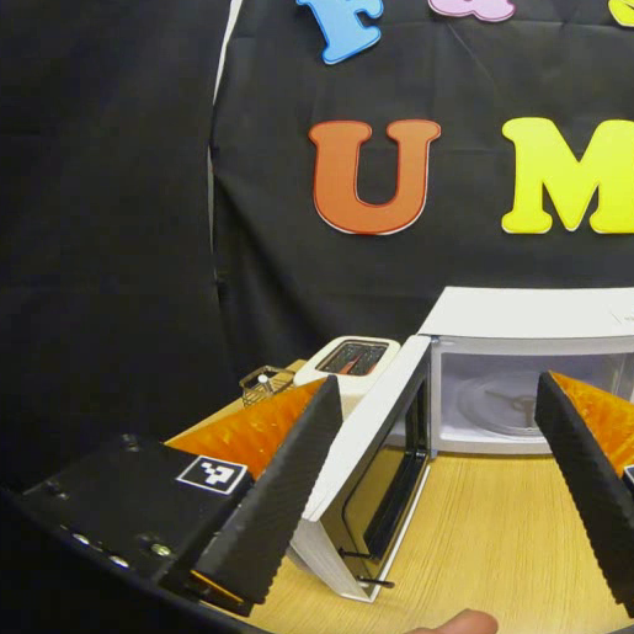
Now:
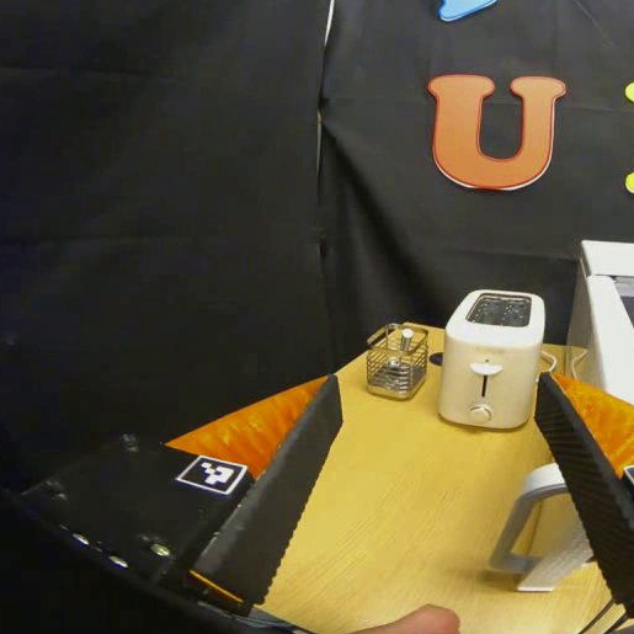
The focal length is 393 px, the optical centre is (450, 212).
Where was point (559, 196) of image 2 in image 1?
[436, 238]
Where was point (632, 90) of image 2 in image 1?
[509, 127]
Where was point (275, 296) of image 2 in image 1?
[180, 337]
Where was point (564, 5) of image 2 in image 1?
[445, 41]
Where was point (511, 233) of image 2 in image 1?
[389, 275]
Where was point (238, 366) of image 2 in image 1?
[155, 401]
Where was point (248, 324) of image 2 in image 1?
[159, 363]
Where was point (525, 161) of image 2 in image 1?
[400, 206]
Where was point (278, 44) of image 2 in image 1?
[170, 97]
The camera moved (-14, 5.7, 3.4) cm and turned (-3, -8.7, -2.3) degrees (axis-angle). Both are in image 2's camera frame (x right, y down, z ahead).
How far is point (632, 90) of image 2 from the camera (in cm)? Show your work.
Same point in image 1: (509, 127)
Lens distortion: too large to triangulate
Estimated depth: about 77.0 cm
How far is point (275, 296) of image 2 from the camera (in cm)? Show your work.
Same point in image 1: (180, 337)
Lens distortion: too large to triangulate
Estimated depth: about 79.1 cm
